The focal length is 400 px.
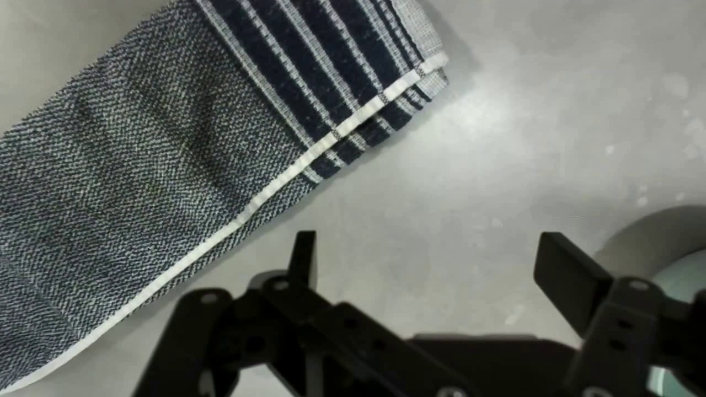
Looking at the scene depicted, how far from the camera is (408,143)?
11.50 inches

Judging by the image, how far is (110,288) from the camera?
296mm

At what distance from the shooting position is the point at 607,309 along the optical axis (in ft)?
0.32

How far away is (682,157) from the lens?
1.027ft

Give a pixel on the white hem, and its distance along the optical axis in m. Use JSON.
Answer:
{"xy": [237, 223], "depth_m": 0.279}

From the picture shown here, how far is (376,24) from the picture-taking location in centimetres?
23.8

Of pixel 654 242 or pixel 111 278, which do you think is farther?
pixel 654 242

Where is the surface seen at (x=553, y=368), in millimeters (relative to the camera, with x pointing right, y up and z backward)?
(43, -36, -87)

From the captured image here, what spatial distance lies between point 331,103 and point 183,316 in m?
0.18

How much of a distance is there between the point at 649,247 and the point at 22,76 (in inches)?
18.97

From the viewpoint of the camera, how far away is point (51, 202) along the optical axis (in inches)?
10.74

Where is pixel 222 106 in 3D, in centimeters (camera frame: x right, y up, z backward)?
(-8.2, 5.9, -25.4)

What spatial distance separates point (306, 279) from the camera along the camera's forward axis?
0.414 ft

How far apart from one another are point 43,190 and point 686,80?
1.491ft

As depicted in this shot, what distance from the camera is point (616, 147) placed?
30.6 centimetres

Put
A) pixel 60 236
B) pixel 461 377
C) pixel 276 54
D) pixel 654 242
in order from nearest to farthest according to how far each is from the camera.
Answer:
1. pixel 461 377
2. pixel 276 54
3. pixel 60 236
4. pixel 654 242

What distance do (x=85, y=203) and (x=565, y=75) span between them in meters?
0.34

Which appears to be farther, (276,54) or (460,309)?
(460,309)
